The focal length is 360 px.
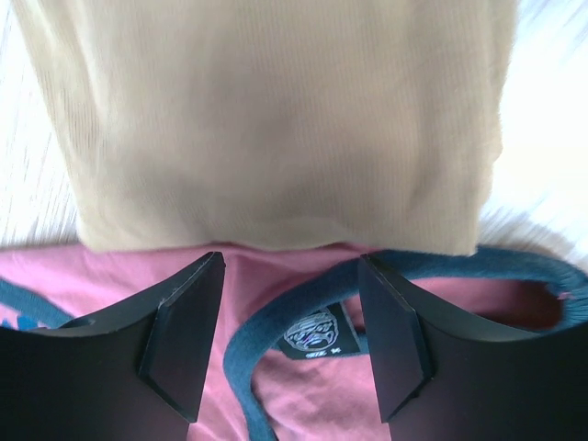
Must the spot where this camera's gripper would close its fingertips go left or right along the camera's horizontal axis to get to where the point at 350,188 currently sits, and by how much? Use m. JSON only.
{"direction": "right", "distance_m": 0.023}

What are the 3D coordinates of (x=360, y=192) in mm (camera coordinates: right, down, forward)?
(24, -10, 133)

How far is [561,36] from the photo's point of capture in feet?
0.394

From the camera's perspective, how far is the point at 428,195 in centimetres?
12.9

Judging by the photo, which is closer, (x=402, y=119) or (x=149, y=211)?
(x=402, y=119)

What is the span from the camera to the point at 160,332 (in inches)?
3.28

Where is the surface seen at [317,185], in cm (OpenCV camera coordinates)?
(0.8, -1.3, 13.5)

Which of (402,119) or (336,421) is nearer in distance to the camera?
(402,119)

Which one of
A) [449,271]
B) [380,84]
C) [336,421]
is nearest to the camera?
[380,84]

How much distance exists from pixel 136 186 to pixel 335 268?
93 millimetres

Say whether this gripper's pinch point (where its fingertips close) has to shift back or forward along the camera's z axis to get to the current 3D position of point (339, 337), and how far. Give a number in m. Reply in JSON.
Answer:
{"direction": "forward", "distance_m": 0.021}

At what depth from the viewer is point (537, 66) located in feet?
0.408

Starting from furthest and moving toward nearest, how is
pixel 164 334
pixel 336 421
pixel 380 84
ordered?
pixel 336 421 > pixel 380 84 > pixel 164 334

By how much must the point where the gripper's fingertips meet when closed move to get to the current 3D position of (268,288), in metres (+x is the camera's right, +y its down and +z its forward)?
(-0.010, 0.014, 0.022)

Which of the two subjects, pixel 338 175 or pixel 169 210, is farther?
pixel 169 210

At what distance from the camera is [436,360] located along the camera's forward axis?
2.77 inches

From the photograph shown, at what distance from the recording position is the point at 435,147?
123 mm

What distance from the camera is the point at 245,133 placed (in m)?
0.137

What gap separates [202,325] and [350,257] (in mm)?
68

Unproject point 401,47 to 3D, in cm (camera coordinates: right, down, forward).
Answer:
(3.5, -5.7, 11.7)

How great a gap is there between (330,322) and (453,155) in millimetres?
91

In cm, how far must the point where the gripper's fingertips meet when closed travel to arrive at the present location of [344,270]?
2.6

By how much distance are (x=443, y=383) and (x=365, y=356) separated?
11.9 cm

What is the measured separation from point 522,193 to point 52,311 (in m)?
0.266

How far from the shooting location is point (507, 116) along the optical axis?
132 millimetres

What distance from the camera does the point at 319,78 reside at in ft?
0.408

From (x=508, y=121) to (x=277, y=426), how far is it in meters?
0.195
